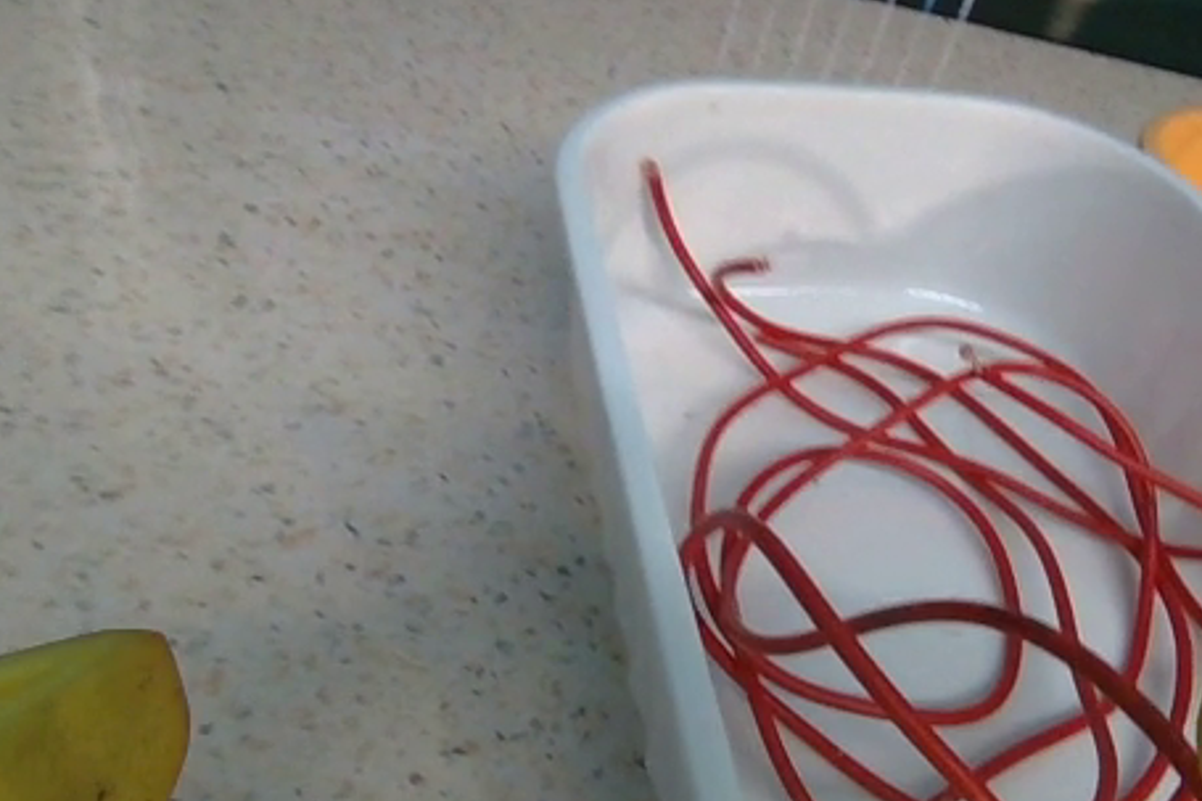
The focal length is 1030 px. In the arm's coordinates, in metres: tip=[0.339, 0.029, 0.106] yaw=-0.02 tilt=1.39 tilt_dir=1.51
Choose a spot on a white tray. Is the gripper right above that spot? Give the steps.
White tray: at (630, 479)
Spot straight below the gripper: below the picture
Gap right in the picture ≈ -0.002 m
Gap up in the picture ≈ 0.053 m
Picture right, in the arm's axes = (cos(yaw), sin(yaw)) = (cos(-0.02), sin(-0.02)) = (1.000, -0.020)
Picture up, in the arm's axes = (-sin(yaw), cos(yaw)) = (0.020, 1.000)
Move = gap right × picture right + gap up × picture up = -0.002 × (1.000, -0.020) + 0.053 × (0.020, 1.000) = (-0.001, 0.053) m
New position = tip + move = (0.339, 0.029) + (-0.001, 0.053) = (0.338, 0.082) m
Distance to move = √((-0.001)² + 0.053²) = 0.053 m
Lined up (within 0.02 m)? 0.053 ≥ 0.02, so no
